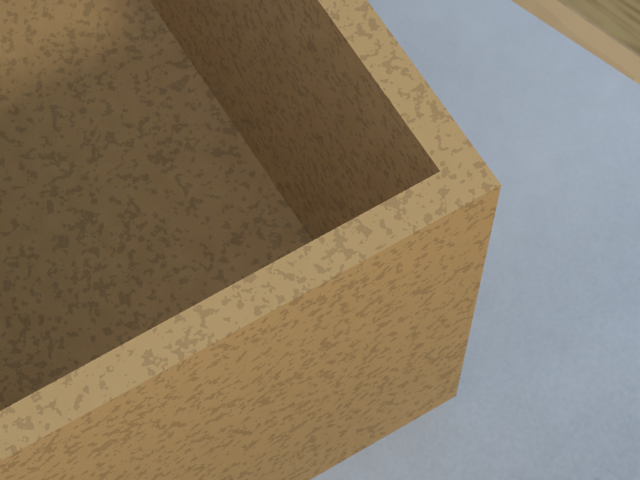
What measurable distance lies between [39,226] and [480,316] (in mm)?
120

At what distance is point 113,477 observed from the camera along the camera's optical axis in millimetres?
490

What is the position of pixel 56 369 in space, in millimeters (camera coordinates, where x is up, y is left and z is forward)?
(-33, 68, 580)

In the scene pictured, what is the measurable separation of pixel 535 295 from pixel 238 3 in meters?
0.12

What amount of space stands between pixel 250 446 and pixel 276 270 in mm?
73

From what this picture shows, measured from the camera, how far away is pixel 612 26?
5.019 ft

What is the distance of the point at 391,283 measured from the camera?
0.49m

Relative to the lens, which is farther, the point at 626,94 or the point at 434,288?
the point at 626,94

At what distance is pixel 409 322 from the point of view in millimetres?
515

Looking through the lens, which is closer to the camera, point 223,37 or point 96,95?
point 223,37

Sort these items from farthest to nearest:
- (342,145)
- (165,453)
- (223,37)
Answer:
1. (223,37)
2. (342,145)
3. (165,453)

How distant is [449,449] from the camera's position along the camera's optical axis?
57.7 centimetres

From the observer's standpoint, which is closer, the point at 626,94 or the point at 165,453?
the point at 165,453

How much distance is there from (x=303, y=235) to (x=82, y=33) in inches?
3.43

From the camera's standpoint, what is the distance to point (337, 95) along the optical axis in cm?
51.5

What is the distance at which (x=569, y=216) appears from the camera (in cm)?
60.7

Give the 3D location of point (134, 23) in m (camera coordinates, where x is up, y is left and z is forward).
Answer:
(0.060, 0.052, 0.626)

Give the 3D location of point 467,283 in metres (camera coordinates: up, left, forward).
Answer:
(-0.010, -0.034, 0.515)

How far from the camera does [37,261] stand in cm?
59.4

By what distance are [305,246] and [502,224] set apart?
0.15 meters

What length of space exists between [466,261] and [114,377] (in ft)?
0.30

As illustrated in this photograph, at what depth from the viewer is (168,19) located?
2.037ft

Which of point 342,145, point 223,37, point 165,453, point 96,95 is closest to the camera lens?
point 165,453
